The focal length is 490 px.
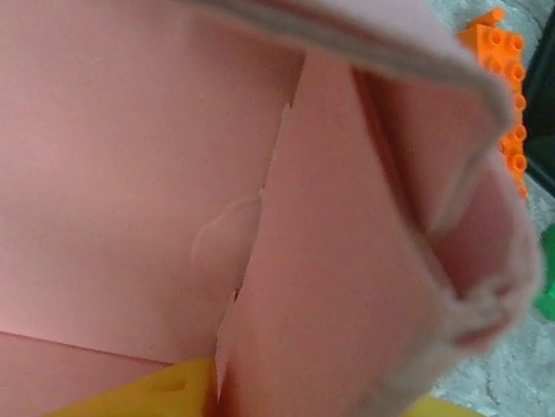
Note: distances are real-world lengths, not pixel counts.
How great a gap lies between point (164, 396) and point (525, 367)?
275 mm

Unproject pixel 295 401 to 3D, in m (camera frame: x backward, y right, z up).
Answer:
(-0.058, 0.002, -0.023)

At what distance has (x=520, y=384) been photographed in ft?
0.95

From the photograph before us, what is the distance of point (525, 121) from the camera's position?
286mm

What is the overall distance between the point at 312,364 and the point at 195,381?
0.03 meters

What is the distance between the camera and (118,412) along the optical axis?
0.234 ft

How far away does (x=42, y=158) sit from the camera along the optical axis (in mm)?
99

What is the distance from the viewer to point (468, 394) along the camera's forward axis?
27.1 cm

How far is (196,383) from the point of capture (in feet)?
0.26

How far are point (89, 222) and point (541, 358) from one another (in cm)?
28.5

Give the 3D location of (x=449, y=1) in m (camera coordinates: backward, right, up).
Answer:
(-0.277, 0.096, 0.116)

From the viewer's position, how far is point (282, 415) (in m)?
0.06

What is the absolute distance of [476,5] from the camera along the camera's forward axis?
285 mm

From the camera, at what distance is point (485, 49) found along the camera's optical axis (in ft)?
0.85

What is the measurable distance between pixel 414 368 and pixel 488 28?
0.870 feet

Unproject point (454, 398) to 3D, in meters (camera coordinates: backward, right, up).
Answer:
(-0.267, 0.093, -0.100)
